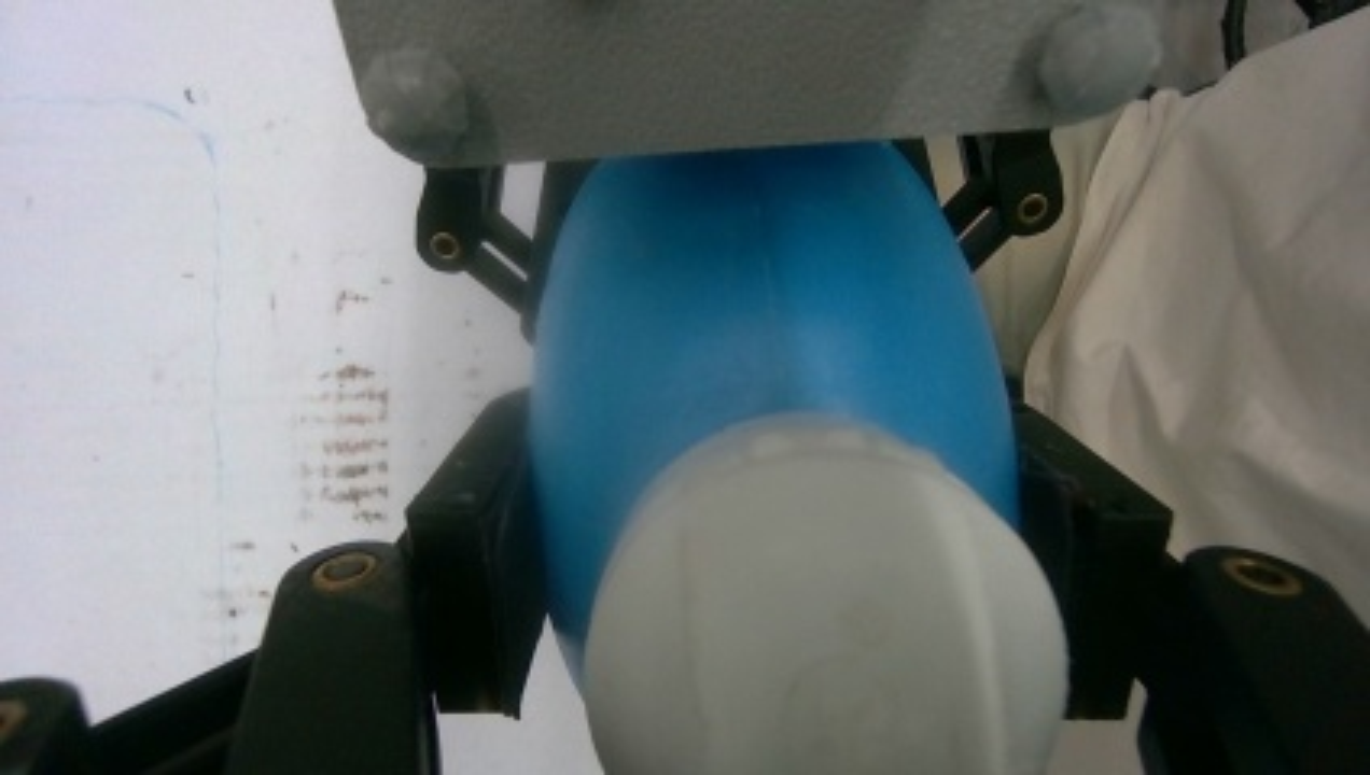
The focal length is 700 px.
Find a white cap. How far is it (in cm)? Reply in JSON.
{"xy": [825, 624], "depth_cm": 5.2}
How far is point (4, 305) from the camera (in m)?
0.311
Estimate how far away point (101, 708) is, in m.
0.322
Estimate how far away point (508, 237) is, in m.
0.105
